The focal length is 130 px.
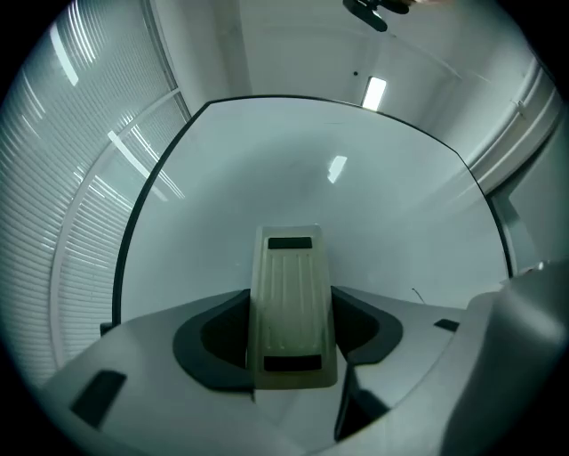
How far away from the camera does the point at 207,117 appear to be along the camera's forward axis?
0.263 m

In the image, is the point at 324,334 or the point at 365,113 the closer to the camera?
the point at 324,334

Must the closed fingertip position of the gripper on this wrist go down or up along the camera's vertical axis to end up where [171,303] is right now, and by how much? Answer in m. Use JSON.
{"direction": "down", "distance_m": 0.033}

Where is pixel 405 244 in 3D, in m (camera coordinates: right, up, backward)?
(0.172, -0.028, -0.154)

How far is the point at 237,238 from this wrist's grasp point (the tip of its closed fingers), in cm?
8.1

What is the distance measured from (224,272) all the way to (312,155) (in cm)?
21.4

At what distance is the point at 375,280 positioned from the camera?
0.134 metres

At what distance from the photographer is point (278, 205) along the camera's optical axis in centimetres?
16.5

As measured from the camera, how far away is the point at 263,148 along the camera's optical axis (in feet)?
0.683

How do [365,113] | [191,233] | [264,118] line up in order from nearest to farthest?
1. [191,233]
2. [264,118]
3. [365,113]

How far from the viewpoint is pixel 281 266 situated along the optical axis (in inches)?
3.72

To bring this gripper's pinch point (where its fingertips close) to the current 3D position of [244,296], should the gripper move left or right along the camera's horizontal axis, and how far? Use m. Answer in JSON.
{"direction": "left", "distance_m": 0.035}

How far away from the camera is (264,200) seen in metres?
0.166

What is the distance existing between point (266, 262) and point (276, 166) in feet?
0.494

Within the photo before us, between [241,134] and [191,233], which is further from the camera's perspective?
[241,134]

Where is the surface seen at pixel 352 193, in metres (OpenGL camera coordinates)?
(0.096, 0.046, -0.181)

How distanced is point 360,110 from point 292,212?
469 millimetres

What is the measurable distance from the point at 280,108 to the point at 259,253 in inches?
14.99

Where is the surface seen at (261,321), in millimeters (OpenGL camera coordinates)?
(-16, -62, -74)

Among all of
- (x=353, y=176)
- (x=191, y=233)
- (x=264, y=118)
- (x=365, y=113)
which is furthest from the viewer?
(x=365, y=113)

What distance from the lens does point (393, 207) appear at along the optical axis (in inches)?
7.00

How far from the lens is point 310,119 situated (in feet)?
0.873

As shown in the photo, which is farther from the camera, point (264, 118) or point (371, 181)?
point (264, 118)

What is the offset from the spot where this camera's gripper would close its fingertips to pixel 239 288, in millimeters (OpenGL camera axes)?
(-55, -10, -14)

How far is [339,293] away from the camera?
7.8 centimetres

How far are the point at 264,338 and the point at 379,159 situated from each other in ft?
1.068

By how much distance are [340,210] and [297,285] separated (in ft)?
0.389
